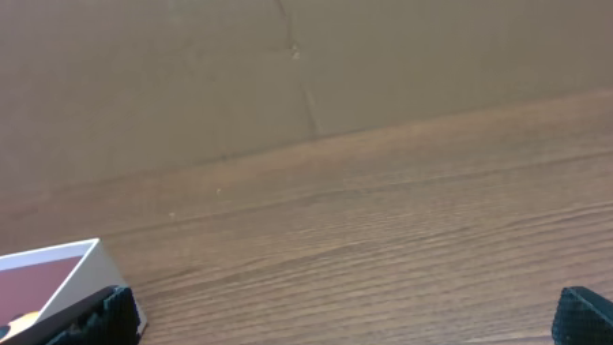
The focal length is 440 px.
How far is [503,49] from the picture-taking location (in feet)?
1.790

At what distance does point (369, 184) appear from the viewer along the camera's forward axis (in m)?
0.495

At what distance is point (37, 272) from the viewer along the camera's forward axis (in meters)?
0.384

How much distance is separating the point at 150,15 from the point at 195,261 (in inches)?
12.95

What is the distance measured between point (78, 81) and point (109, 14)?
113 millimetres

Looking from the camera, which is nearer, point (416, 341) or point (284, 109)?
point (416, 341)

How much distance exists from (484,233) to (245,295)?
21.3cm

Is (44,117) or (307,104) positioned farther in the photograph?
(44,117)

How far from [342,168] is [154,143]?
0.302 m

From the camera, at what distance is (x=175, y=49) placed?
0.598 metres

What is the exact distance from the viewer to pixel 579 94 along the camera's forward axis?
21.39 inches

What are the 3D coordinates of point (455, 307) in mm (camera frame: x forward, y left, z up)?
(317, -108, -97)

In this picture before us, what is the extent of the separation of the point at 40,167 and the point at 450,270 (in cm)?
65.0

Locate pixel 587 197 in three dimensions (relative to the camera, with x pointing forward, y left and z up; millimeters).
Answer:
(374, -250, -22)

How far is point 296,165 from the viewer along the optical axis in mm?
588

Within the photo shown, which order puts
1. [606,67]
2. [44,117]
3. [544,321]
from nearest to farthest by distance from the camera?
1. [544,321]
2. [606,67]
3. [44,117]

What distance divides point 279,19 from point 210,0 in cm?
9.1

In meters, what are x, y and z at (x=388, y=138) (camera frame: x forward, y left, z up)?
(0.582, -0.111, 0.046)

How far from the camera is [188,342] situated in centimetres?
36.4

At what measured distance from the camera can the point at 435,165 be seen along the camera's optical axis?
1.613ft

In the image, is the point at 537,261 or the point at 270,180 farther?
the point at 270,180

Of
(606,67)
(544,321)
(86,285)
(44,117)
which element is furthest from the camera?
(44,117)

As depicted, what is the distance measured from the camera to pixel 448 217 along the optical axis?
0.406 meters
